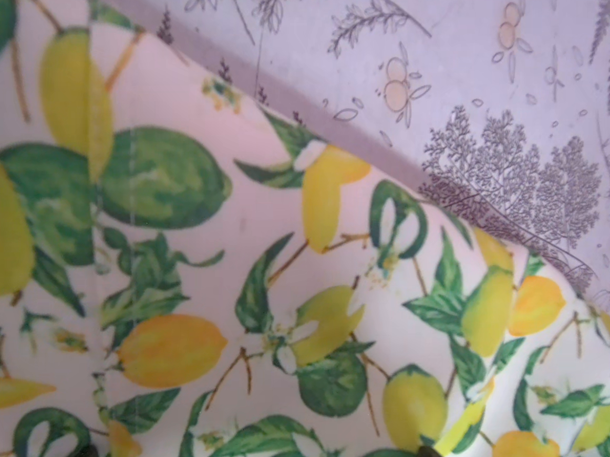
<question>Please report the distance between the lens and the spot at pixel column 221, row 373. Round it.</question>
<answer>Its depth is about 0.09 m.</answer>
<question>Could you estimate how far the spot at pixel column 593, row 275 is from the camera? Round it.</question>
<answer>It's 0.20 m away.</answer>
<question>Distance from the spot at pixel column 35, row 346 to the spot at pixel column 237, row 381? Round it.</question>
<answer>The distance is about 0.05 m.</answer>
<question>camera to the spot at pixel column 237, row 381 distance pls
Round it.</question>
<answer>Depth: 0.09 m.</answer>
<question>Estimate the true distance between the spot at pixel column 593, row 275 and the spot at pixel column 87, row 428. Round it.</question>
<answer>Close to 0.23 m.</answer>
